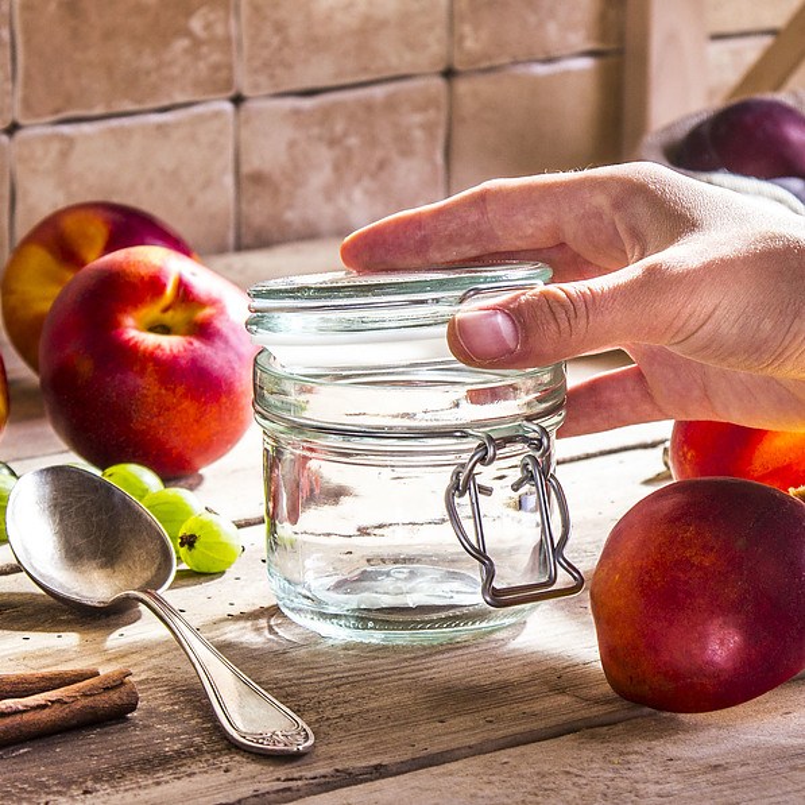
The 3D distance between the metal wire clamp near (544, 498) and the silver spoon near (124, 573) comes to 13.0 cm.
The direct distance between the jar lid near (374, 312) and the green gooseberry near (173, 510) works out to 13.0 cm.
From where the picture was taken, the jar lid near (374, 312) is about 53.8 cm away.
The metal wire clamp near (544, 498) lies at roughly 54.3 cm from the camera.
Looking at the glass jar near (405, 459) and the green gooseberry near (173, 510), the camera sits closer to the glass jar.
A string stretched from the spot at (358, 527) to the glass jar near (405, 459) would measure 2.6 cm.
